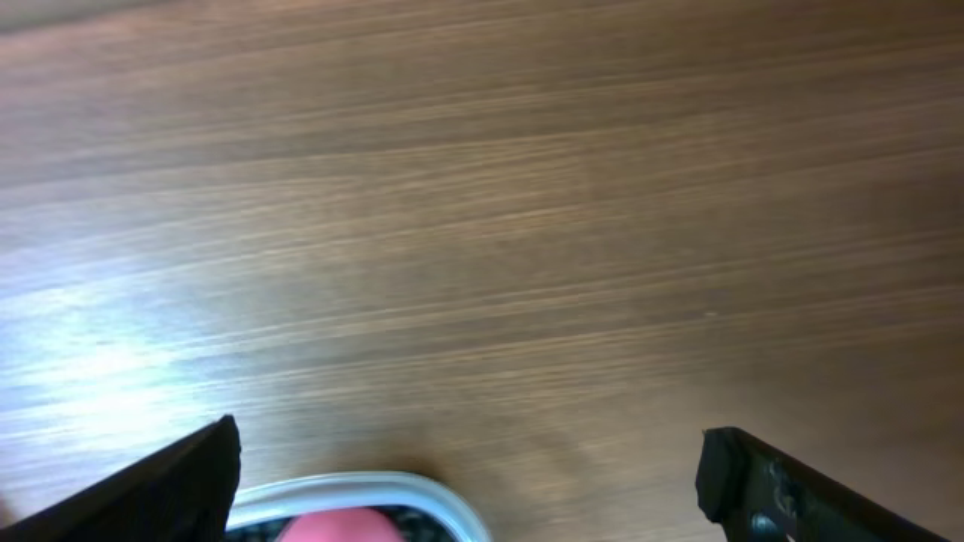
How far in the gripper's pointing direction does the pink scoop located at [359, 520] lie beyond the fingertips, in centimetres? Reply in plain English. Along the tool axis, the pink scoop located at [359, 520] sits beyond the tool tip by 7.7 cm.
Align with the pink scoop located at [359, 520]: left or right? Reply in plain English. In this image, the pink scoop located at [359, 520] sits on the gripper's left.
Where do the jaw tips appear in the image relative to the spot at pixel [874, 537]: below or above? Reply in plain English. In the image, the jaw tips are above the spot at pixel [874, 537].
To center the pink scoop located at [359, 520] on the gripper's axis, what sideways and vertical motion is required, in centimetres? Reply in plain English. To center the pink scoop located at [359, 520] on the tool axis, the gripper moves 5.2 cm left and 11.8 cm down.
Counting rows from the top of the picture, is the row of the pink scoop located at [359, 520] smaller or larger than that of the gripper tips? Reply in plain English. The row number is larger for the pink scoop located at [359, 520].
